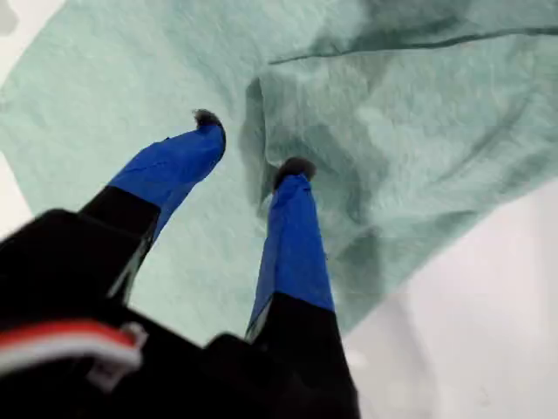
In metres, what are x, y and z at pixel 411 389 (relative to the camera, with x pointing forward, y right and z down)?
(0.258, 0.081, 0.108)

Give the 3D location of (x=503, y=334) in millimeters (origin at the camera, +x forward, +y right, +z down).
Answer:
(224, 118, 65)

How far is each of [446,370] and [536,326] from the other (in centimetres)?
5.4

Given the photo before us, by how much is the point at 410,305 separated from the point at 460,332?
0.095 ft

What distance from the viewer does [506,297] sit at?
0.716ft

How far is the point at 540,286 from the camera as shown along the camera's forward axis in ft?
0.692

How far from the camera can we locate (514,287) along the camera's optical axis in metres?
0.215

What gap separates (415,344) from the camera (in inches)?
9.64

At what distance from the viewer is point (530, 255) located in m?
0.209

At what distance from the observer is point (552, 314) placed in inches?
8.36

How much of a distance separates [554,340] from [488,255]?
0.053 metres

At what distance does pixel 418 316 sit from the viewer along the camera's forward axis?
238mm

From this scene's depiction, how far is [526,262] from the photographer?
21.0 centimetres

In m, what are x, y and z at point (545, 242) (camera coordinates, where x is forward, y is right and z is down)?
(0.205, 0.128, 0.015)

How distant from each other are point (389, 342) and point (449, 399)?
0.047m

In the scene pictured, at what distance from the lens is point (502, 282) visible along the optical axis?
0.217m

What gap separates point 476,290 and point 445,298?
0.016 m
